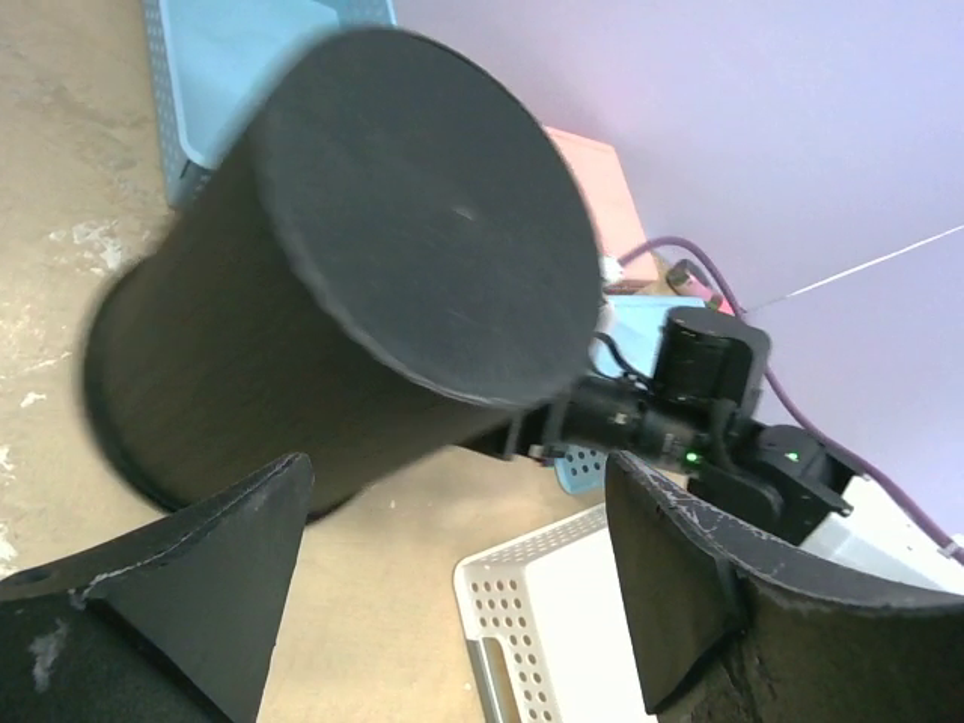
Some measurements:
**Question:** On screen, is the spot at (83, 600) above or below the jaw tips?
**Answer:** below

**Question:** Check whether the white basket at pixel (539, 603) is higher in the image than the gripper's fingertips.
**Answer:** no

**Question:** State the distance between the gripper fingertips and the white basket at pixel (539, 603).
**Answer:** 0.353 m

